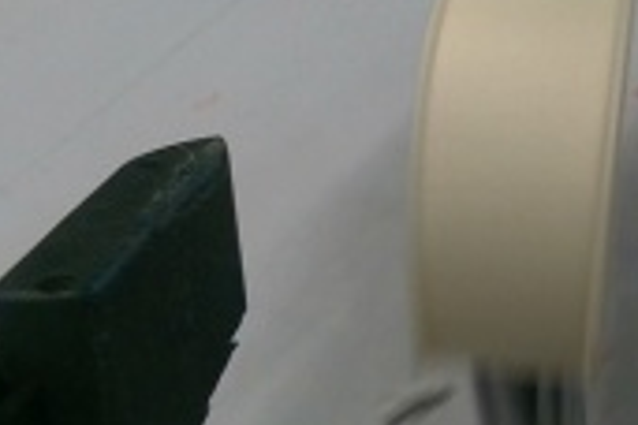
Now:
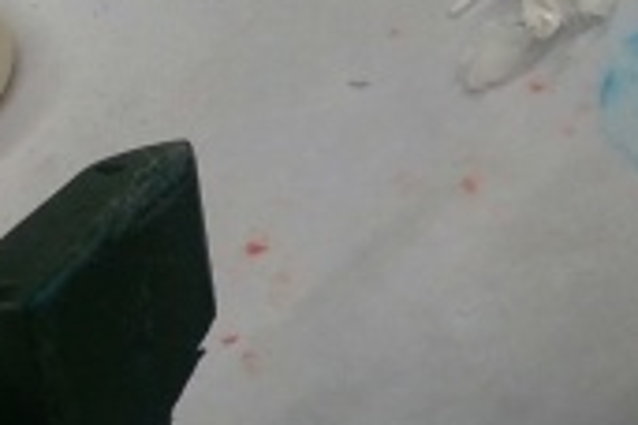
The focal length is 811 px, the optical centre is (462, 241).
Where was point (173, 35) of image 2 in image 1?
out of view
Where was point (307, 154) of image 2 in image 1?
out of view
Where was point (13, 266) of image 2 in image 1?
on the gripper
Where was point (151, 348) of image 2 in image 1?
on the gripper
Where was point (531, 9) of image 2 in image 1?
out of view
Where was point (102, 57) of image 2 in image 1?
out of view
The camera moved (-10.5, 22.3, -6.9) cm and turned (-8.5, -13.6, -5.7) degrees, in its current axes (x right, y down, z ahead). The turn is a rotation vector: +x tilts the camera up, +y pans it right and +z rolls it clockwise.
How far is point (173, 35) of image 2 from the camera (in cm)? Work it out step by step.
In image 1: out of view, so can't triangulate
Estimated depth ≈ 20.9 cm
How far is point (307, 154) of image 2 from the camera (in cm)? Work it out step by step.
In image 1: out of view, so can't triangulate
Estimated depth ≈ 17.5 cm
